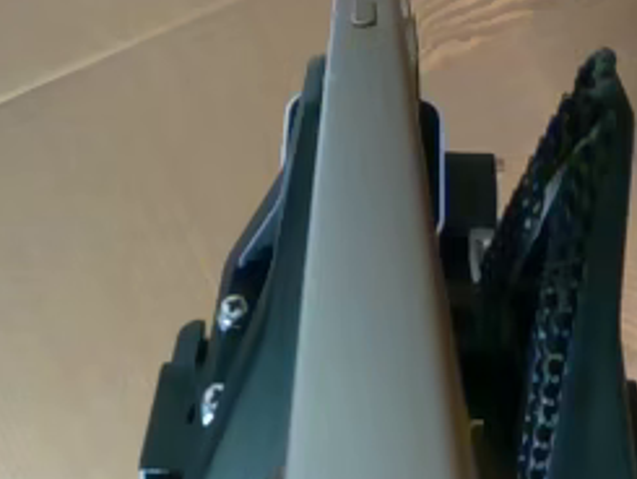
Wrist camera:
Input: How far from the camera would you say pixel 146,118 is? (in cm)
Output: Roughly 73.1 centimeters.
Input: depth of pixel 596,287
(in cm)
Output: Looks like 12.1 centimeters.
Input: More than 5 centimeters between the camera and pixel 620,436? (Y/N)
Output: Y
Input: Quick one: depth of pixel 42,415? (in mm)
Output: 758 millimeters.
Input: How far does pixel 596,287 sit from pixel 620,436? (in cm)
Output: They're about 2.3 centimeters apart.
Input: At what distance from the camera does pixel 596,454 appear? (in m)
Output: About 0.125 meters.
